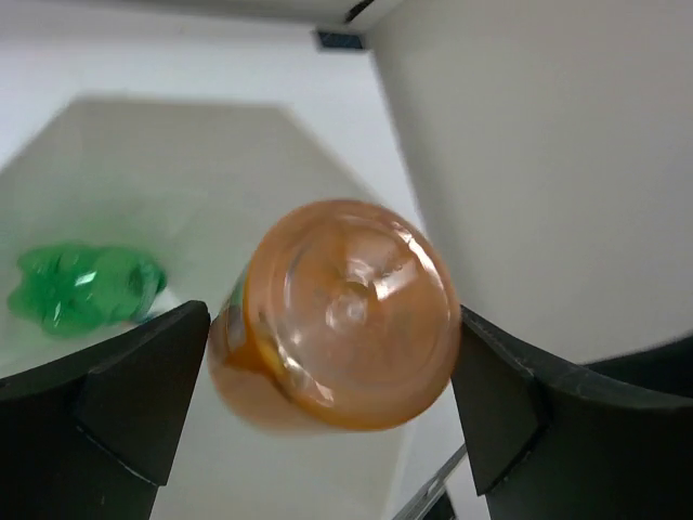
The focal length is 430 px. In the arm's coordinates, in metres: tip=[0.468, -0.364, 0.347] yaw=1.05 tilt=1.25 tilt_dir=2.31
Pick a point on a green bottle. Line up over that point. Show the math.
Green bottle: pixel (78, 287)
Going straight down, the gripper lands at: (323, 311)
Offset right in the image ≈ -0.044 m
Offset up in the image ≈ 0.029 m
Image right, in the arm's axes = (cos(yaw), sin(yaw)) = (cos(1.05), sin(1.05)) = (0.498, 0.867)
Image up, in the arm's axes = (-sin(yaw), cos(yaw)) = (-0.867, 0.498)
Move = offset right × image right + offset up × image up = -0.044 × (0.498, 0.867) + 0.029 × (-0.867, 0.498) = (-0.047, -0.024) m
Target = tip + move = (0.468, -0.364) + (-0.047, -0.024) = (0.421, -0.388) m
Length of the move = √((-0.047)² + (-0.024)²) = 0.053 m
Lined up already (within 0.02 m)? 0.053 ≥ 0.02, so no
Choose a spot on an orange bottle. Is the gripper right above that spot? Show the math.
Orange bottle: pixel (336, 330)
Going straight down, the gripper lands at: (323, 311)
Offset right in the image ≈ -0.024 m, ignoring height (the point only appears right of the landing spot because of the viewpoint)
Offset up in the image ≈ -0.010 m
Image right, in the arm's axes = (cos(yaw), sin(yaw)) = (cos(1.05), sin(1.05)) = (0.498, 0.867)
Image up, in the arm's axes = (-sin(yaw), cos(yaw)) = (-0.867, 0.498)
Move = offset right × image right + offset up × image up = -0.024 × (0.498, 0.867) + (-0.010) × (-0.867, 0.498) = (-0.003, -0.026) m
Target = tip + move = (0.468, -0.364) + (-0.003, -0.026) = (0.465, -0.390) m
Length of the move = √((-0.003)² + (-0.026)²) = 0.026 m
Lined up (within 0.02 m)? 0.026 ≥ 0.02, so no
